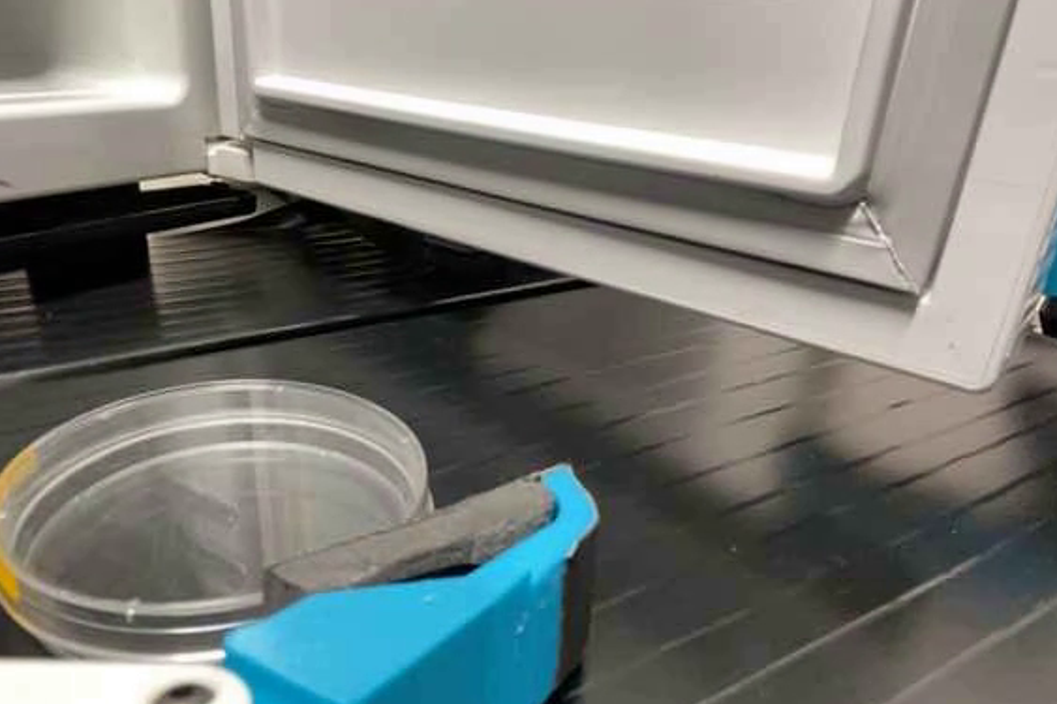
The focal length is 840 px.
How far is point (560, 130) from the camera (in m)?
0.256
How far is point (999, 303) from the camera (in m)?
0.191
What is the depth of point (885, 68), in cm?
19.0
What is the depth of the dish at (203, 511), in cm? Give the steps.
True span ≈ 9.7 cm
Edges: (9, 616), (357, 397)
Span in pixels = √((357 - 9)² + (616 - 397)²) = 411 px
Distance from the camera = focal length · true span / span in pixels = 840 · 9.7 / 411 = 19.8 cm
